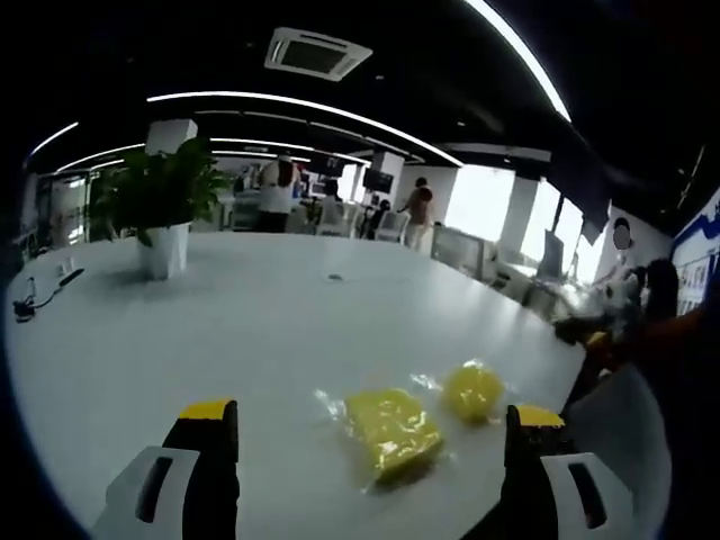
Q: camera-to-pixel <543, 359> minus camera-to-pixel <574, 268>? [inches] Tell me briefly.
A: Close to -36.9 inches.
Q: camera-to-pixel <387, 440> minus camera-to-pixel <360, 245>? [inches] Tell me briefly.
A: Close to -36.4 inches.
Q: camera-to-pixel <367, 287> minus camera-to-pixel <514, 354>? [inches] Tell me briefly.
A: Close to 7.0 inches.
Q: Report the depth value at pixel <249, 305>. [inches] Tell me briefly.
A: Approximately 15.9 inches.
